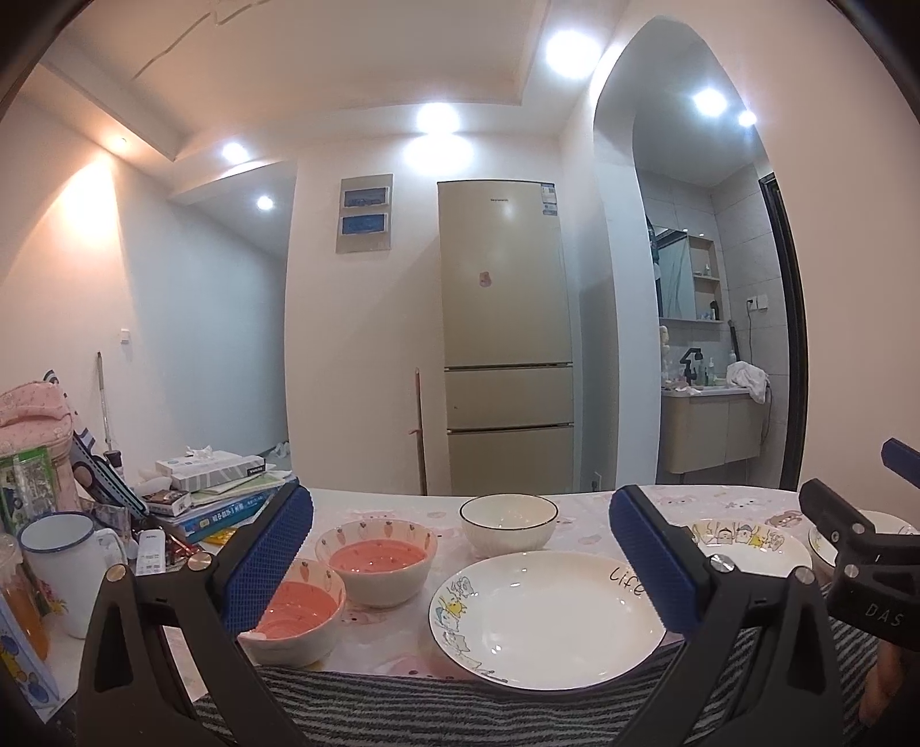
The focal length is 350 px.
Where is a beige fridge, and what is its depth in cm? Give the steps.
Pixel: (503, 270)
Endpoints: (444, 340), (570, 334)
Size in the image = sqrt((570 - 444)^2 + (340 - 334)^2) = 126 px
Actual size: about 50.8 cm
Depth = focal length * actual size / size in the image = 350 * 50.8 / 126 = 141.1 cm
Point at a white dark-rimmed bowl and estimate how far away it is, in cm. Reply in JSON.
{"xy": [516, 512], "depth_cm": 43.3}
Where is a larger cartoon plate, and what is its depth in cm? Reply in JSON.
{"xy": [547, 621], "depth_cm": 25.7}
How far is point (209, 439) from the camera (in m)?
2.476
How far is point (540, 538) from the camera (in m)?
0.357
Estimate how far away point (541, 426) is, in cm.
138.6
